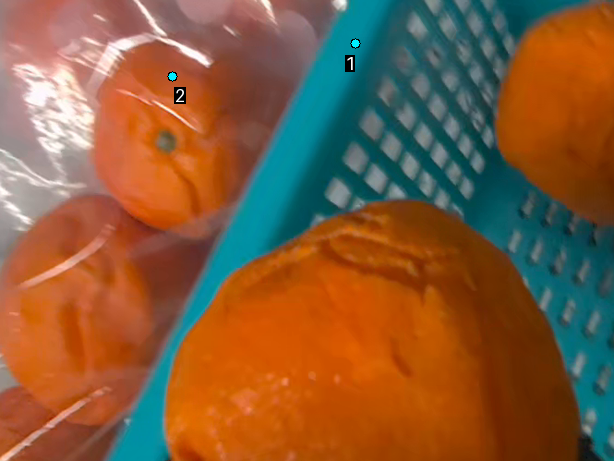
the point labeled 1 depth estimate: 169 millimeters
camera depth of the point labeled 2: 220 millimeters
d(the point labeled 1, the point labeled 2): 79 millimeters
